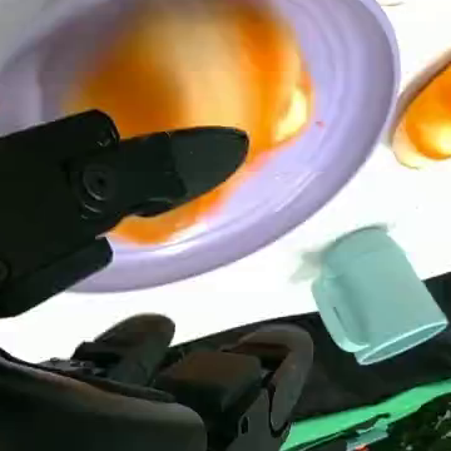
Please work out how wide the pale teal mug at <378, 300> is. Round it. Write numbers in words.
three inches
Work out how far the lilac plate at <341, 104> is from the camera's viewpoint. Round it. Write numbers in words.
nine inches
